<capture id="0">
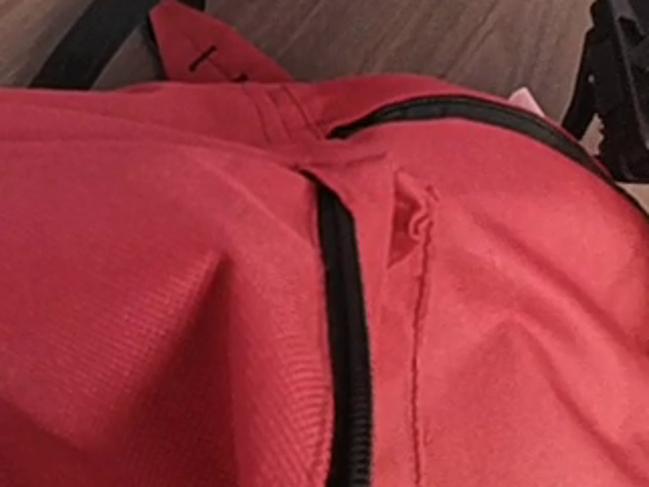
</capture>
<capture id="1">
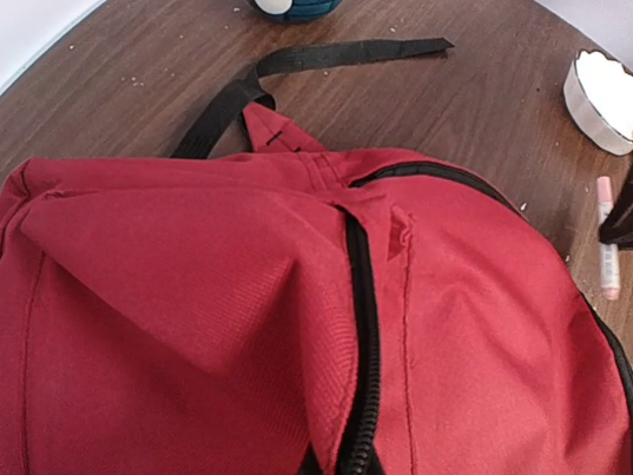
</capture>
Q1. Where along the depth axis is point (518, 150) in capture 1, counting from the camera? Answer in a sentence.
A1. Point (518, 150) in capture 1 has a depth from the camera of 13.7 in.

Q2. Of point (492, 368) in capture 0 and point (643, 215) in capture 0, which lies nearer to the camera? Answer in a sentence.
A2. Weighing point (492, 368) in capture 0 against point (643, 215) in capture 0 for camera distance, the nearer is point (492, 368) in capture 0.

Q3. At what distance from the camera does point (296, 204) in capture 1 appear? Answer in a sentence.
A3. Measured from the camera, point (296, 204) in capture 1 is 5.9 in away.

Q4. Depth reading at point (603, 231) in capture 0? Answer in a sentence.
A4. Along the camera's viewing axis, point (603, 231) in capture 0 is 8.7 in out.

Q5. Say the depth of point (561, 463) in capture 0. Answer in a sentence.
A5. The distance between the lens and point (561, 463) in capture 0 is 7.5 in.

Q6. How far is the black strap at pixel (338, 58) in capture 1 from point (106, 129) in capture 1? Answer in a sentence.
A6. A string stretched from the black strap at pixel (338, 58) in capture 1 to point (106, 129) in capture 1 would measure 9.0 in.

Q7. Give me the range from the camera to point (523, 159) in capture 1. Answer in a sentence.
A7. The camera is separated from point (523, 159) in capture 1 by 13.6 in.

